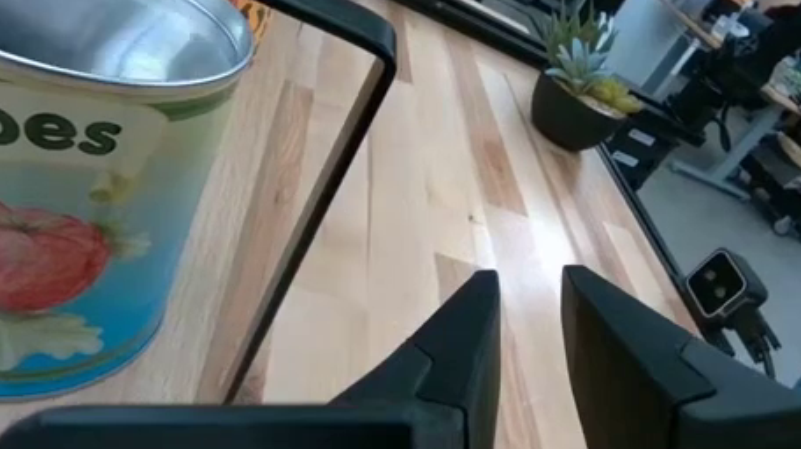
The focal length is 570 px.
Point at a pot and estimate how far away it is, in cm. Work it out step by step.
Location: (570, 123)
Edges: (533, 98), (604, 140)
Size in the image = sqrt((604 - 533)**2 + (140 - 98)**2) = 82 px
Physical size ~ 8.5 cm
Distance from the camera = focal length * physical size / size in the image = 570 * 8.5 / 82 = 59.1 cm
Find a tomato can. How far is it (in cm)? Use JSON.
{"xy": [81, 46], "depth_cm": 11.0}
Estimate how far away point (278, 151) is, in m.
0.349
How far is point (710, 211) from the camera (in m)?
3.131
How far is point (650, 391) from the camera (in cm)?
6.4
